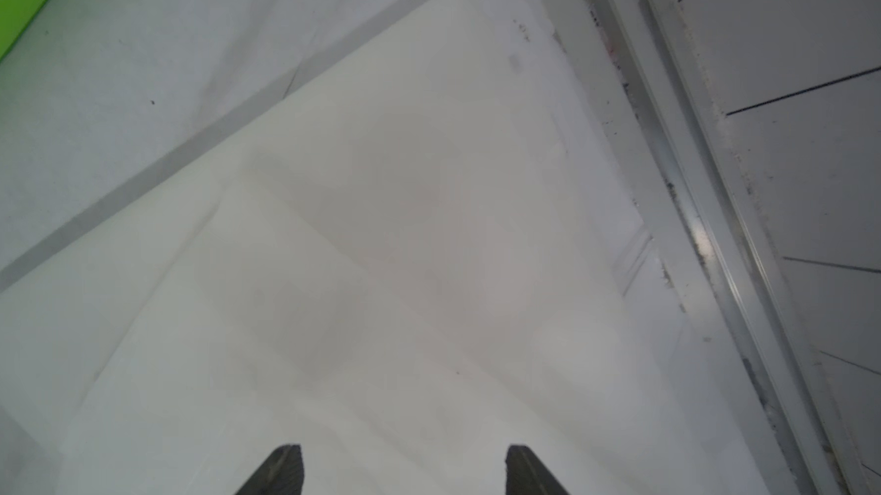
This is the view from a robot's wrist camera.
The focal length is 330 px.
Determine the left-right offset of the white folded raincoat at (403, 236) from the fingertips. [cm] Answer in JSON. Use signs: + is right. Answer: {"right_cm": -0.2}
Guess how far the white folded raincoat at (403, 236) is from the lens. [cm] Answer in JSON. Answer: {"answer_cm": 14.0}
